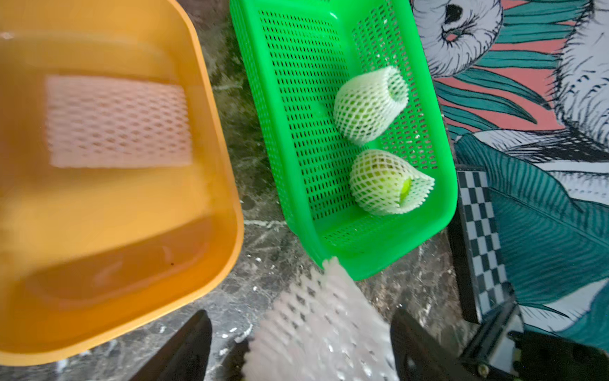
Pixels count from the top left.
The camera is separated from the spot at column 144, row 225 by 0.212 m.
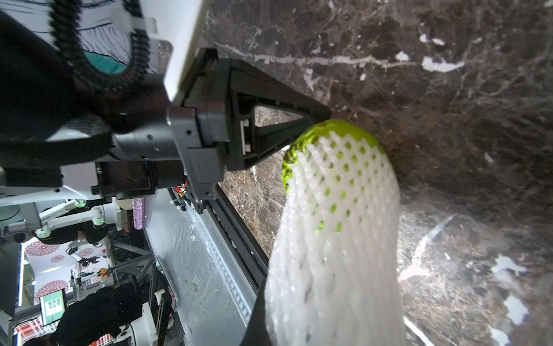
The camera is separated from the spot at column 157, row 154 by 0.133 m.
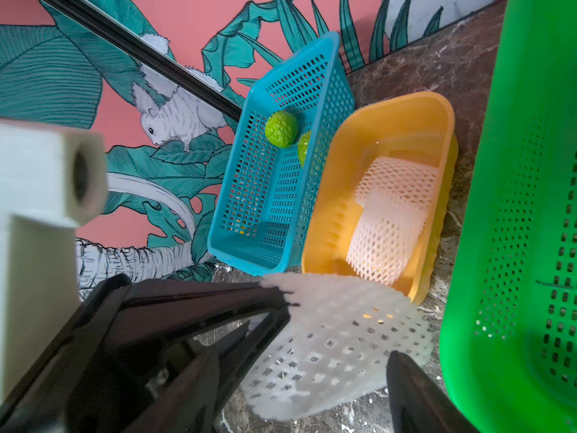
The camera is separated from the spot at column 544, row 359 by 0.187 m.
